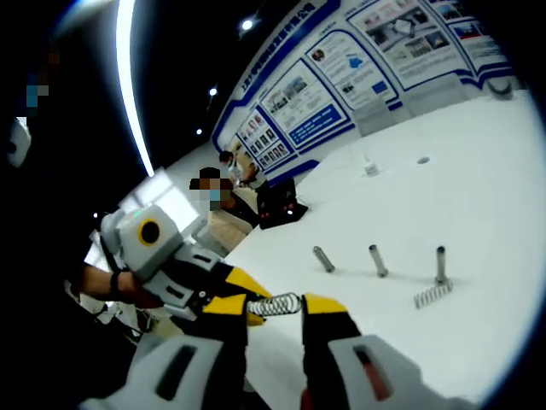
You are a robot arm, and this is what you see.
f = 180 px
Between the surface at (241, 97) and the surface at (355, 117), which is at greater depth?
The surface at (241, 97)
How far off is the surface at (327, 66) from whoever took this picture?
1.6m
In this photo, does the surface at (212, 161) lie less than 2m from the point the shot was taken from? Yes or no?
No
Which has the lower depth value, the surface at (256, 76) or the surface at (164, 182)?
The surface at (256, 76)
